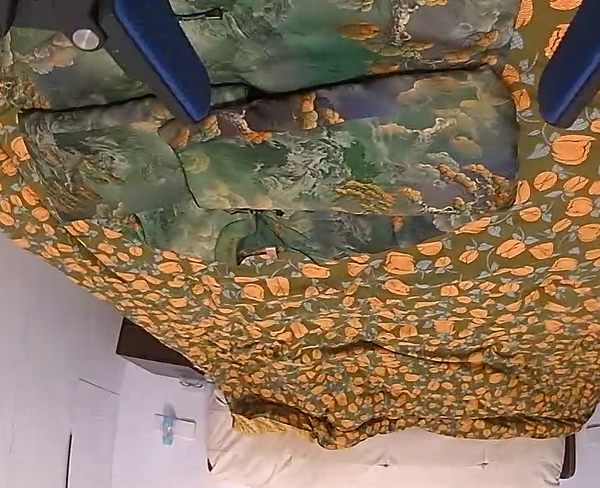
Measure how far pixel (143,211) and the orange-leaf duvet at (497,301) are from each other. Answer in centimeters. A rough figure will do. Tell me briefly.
Best guess: 66 centimeters.
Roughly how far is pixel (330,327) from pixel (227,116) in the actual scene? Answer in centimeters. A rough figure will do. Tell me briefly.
My estimate is 73 centimeters.
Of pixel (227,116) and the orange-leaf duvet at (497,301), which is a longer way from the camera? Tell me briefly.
The orange-leaf duvet at (497,301) is the farther one.
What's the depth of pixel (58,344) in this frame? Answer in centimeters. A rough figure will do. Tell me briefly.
About 164 centimeters.
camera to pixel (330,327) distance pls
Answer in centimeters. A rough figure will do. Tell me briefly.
Looks like 99 centimeters.
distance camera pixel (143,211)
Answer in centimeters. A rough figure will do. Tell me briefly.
Roughly 53 centimeters.
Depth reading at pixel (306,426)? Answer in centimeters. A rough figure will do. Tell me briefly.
About 150 centimeters from the camera.
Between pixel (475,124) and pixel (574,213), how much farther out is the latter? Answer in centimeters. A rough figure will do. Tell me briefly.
Depth difference is 12 centimeters.
